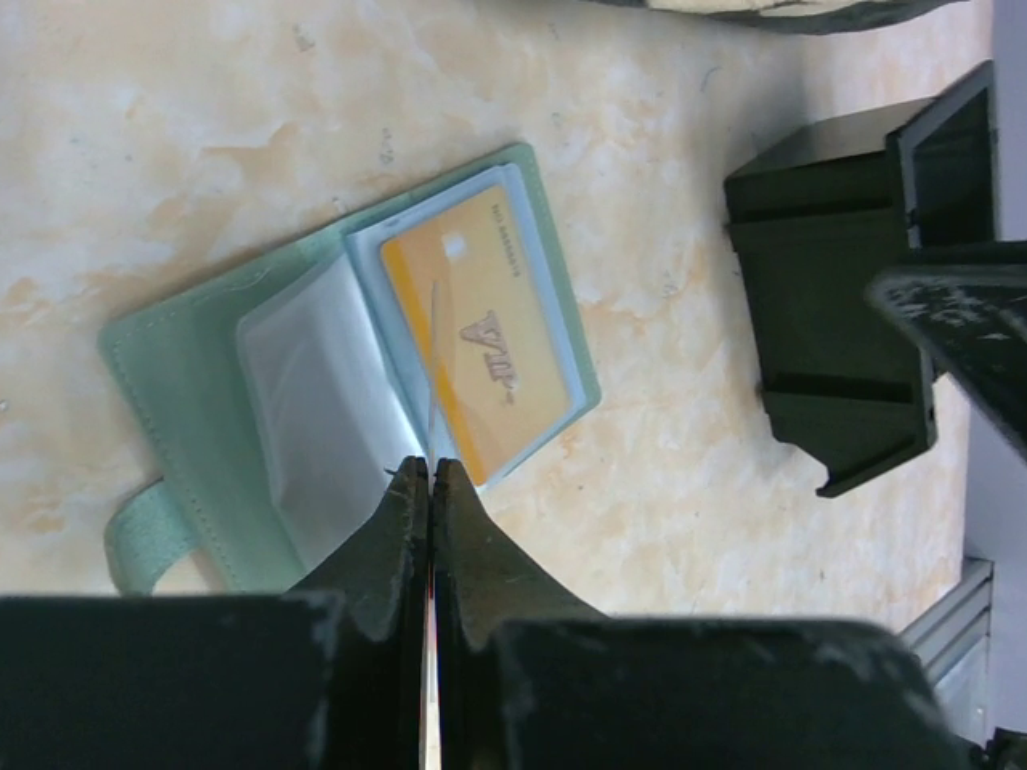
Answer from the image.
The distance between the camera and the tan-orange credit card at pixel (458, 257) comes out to 216 millimeters.
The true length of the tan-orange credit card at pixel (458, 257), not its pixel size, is 84 millimeters.
